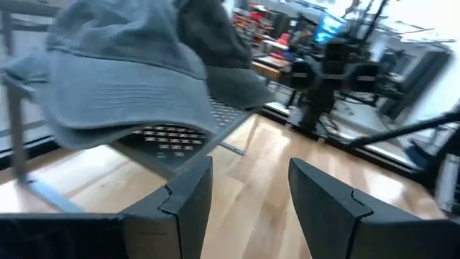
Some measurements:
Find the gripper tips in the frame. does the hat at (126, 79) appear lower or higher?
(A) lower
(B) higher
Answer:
B
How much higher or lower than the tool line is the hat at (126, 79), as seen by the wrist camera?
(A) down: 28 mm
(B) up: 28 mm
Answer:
B
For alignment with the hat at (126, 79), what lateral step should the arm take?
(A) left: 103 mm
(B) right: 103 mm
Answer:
A
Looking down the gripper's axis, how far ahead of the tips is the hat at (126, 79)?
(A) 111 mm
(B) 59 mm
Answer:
A
